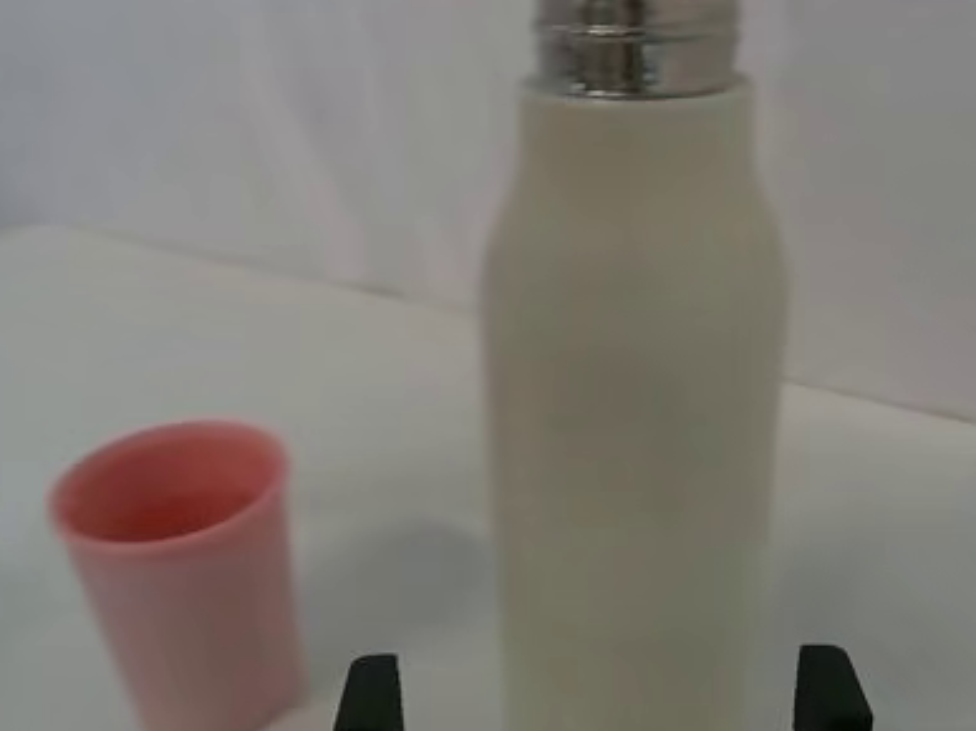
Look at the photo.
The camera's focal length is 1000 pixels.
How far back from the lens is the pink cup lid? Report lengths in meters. 0.270 metres.
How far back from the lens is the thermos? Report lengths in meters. 0.196 metres.
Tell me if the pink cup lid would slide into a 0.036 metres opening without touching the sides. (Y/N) N.
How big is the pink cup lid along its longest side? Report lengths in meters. 0.101 metres.
